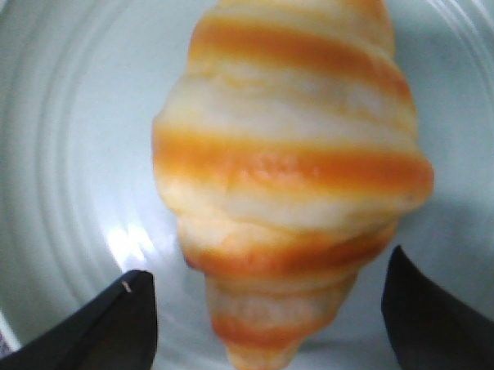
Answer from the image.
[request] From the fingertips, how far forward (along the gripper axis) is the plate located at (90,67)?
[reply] 5.3 cm.
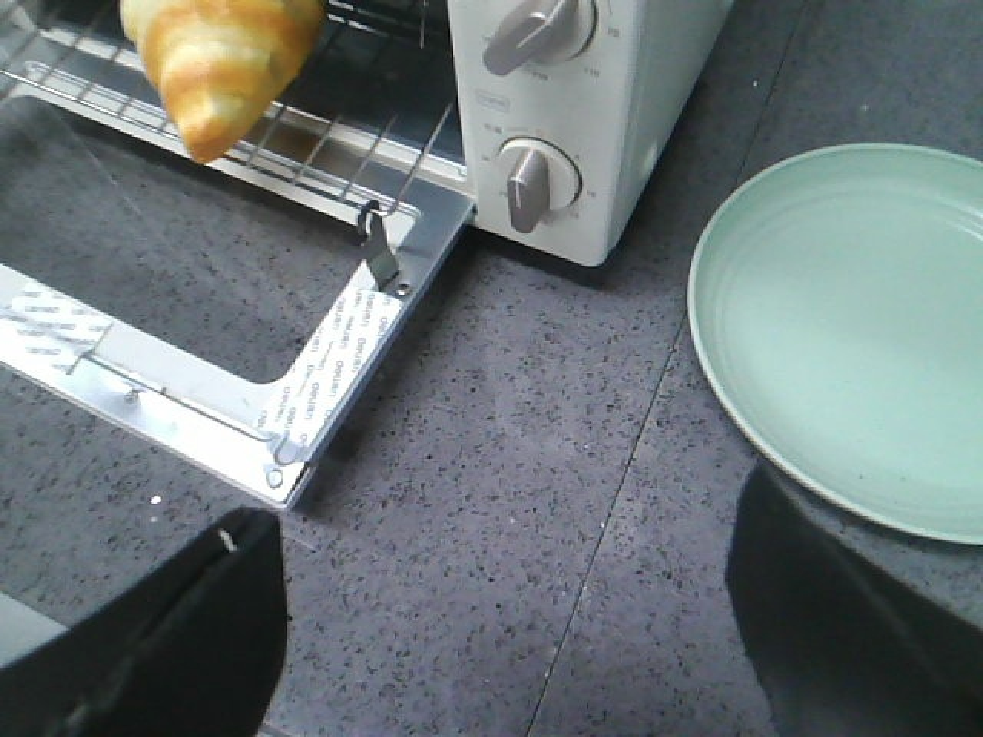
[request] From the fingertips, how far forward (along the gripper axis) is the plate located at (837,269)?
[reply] 25.7 cm.
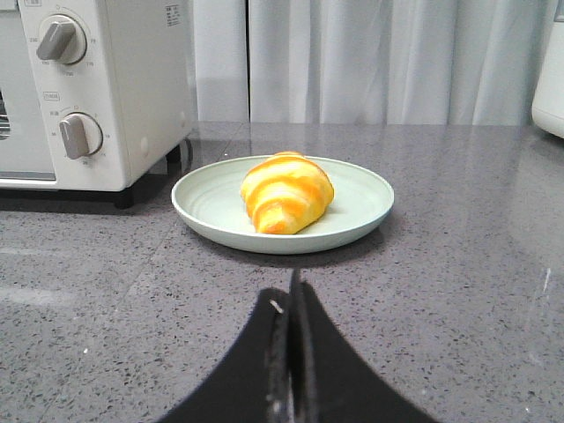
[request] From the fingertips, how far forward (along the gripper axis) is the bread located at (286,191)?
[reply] 23.8 cm.
